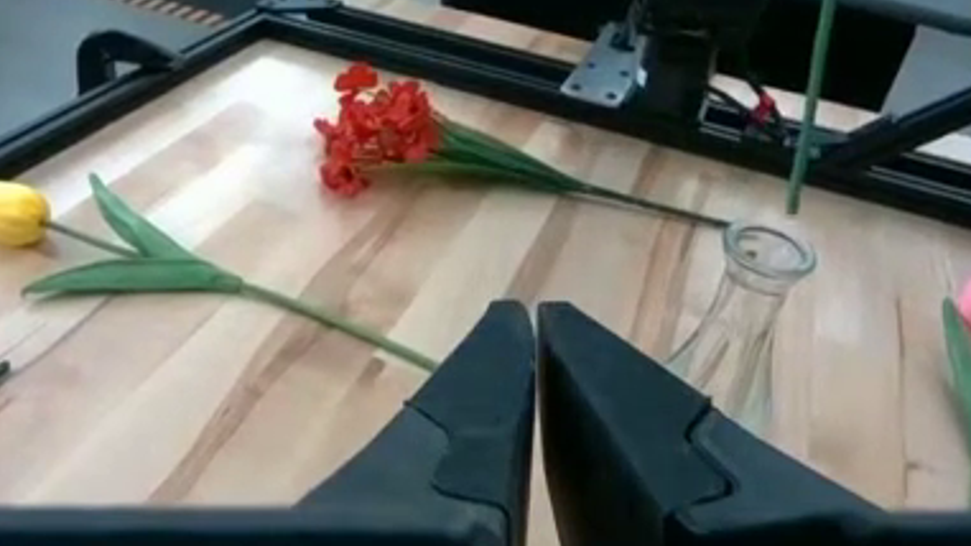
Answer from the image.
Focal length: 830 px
Operator: Determine the axial distance between the fingertips and the vase. Use meters. Use a full sentence.
Robot: The approach-axis offset between the TCP and the vase is 0.205 meters.
Operator: Determine the axial distance between the fingertips and the green stem seen at [253, 289]. Use meters. Use a full sentence.
Robot: The approach-axis offset between the TCP and the green stem seen at [253, 289] is 0.313 meters.
Operator: In this wrist-cam shot, is the vase on the left or the right side of the fingers? Use a full sentence.
Robot: The vase lies to the gripper's right.
Operator: Is the green stem seen at [253, 289] sitting left or right of the fingertips? Use a full sentence.
Robot: Horizontally, the green stem seen at [253, 289] is offset from the gripper to the left.
Operator: Seen from my wrist camera, is the vase above or below my line, and how far? Use meters. Use a full sentence.
Robot: The gripper's vertical error to the vase, expressed in its own frame, is 0.118 meters down.
